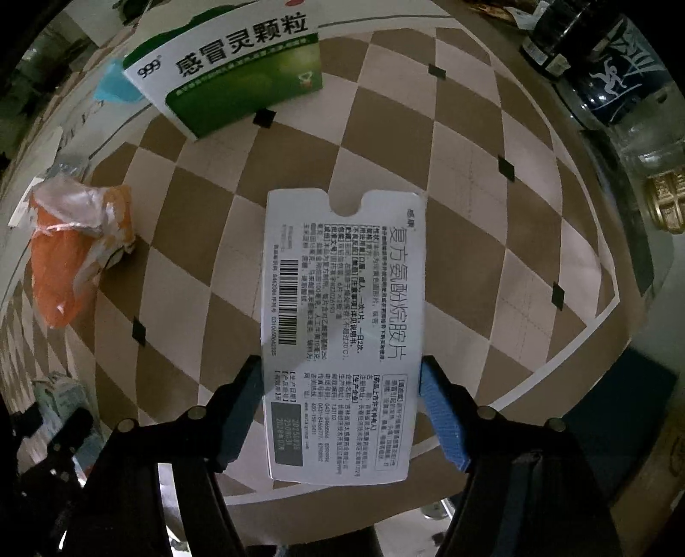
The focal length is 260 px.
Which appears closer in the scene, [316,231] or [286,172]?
[316,231]

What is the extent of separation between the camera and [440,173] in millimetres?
144

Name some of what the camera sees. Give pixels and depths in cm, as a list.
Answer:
- flat white medicine box [342,325]: 12.0 cm

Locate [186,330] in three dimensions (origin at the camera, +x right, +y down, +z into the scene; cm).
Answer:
(-9.3, 2.4, 13.9)

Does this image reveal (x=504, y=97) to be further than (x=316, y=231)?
Yes

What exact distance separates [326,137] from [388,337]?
0.403 ft

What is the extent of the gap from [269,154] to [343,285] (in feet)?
0.311

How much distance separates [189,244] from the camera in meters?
0.140

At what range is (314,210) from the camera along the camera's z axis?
12.2 centimetres

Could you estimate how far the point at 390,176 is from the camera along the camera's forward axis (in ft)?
0.471

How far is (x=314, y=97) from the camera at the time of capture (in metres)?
0.145

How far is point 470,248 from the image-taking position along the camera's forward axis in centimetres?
14.3

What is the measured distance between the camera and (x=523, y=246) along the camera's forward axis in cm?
14.4

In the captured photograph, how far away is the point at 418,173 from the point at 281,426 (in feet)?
0.526

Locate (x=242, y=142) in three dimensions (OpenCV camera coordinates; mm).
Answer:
(-64, -96, 143)

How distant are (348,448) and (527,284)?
14.8 cm

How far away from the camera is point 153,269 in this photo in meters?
0.139
